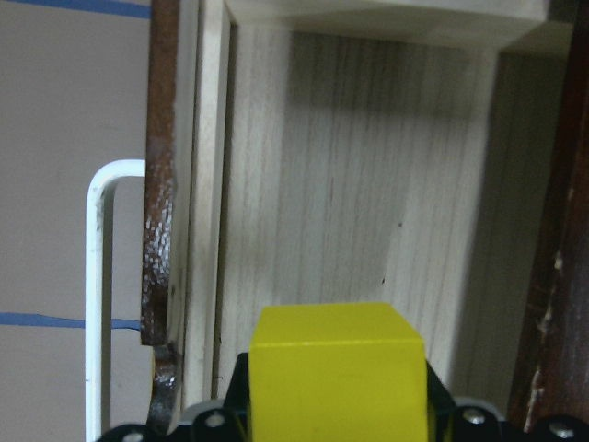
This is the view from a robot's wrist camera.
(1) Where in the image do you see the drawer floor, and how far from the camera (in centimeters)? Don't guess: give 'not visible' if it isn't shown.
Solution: (322, 184), 21.6 cm
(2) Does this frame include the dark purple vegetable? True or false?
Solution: false
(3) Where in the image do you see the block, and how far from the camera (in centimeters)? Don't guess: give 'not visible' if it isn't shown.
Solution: (336, 369), 12.2 cm
